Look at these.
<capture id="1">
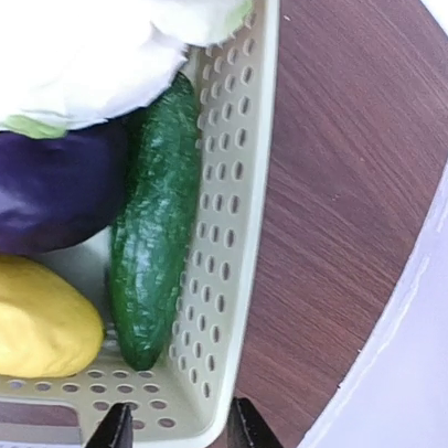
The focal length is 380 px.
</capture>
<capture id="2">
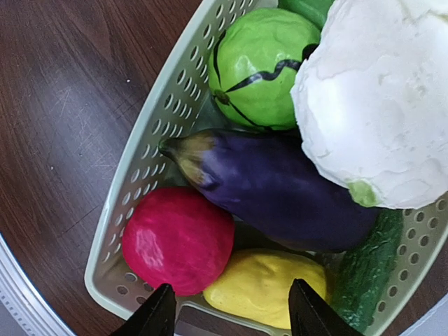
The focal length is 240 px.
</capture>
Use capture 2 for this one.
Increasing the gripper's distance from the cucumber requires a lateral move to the left.
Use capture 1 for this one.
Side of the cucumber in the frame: left.
